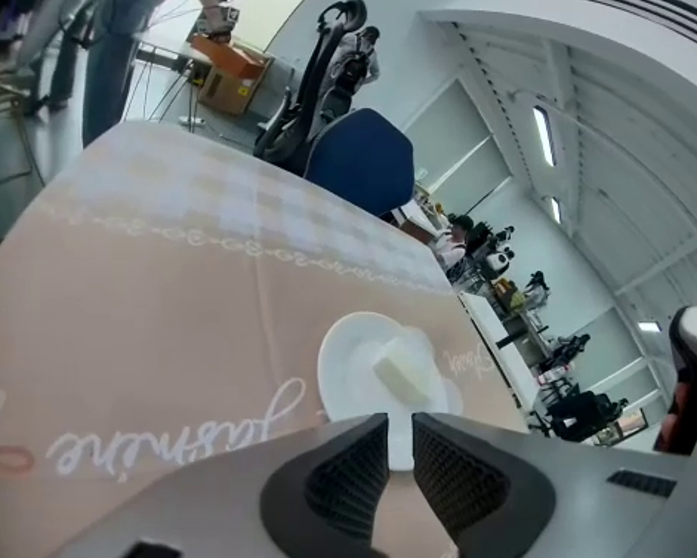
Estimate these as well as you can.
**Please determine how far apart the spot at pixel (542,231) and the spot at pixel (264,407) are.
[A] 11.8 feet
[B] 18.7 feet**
[B] 18.7 feet

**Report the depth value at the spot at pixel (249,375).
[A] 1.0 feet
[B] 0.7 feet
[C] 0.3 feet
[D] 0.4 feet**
[D] 0.4 feet

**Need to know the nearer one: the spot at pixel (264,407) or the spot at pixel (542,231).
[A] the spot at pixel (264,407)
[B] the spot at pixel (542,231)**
[A] the spot at pixel (264,407)

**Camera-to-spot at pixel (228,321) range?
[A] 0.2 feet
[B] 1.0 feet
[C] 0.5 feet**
[C] 0.5 feet

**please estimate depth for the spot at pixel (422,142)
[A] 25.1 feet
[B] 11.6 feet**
[B] 11.6 feet

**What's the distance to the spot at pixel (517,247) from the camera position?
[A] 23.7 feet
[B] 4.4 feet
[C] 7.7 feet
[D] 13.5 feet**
[D] 13.5 feet

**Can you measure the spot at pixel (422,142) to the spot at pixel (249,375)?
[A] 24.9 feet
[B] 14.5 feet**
[B] 14.5 feet

